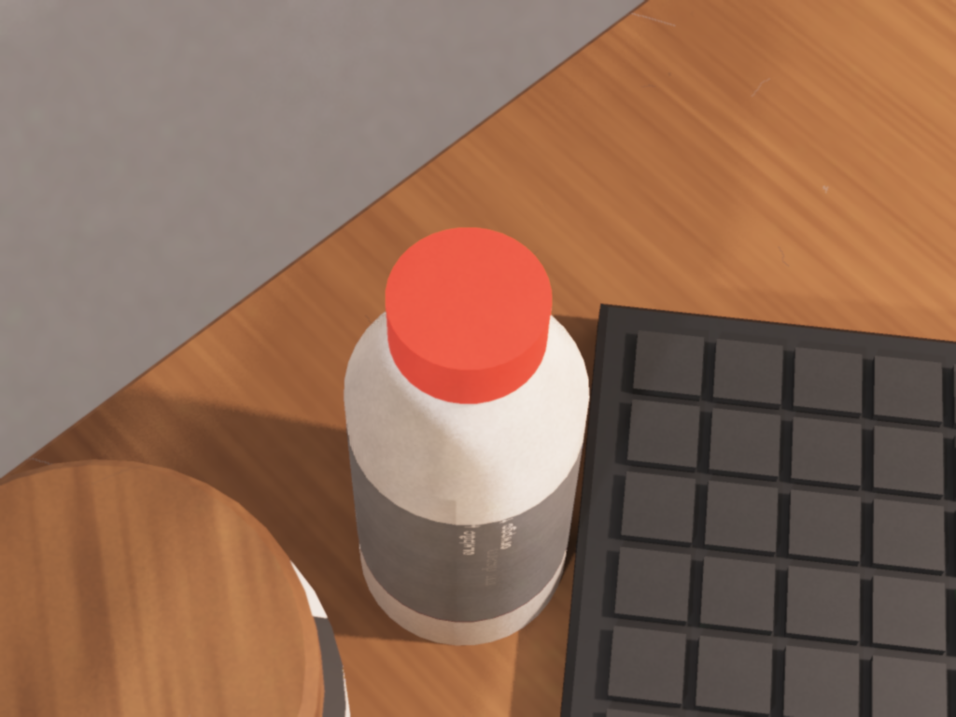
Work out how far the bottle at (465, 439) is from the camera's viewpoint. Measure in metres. That's 0.331 m.
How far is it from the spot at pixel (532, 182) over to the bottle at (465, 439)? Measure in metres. That's roughly 0.154 m.
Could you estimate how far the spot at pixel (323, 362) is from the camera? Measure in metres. I'd estimate 0.444 m.
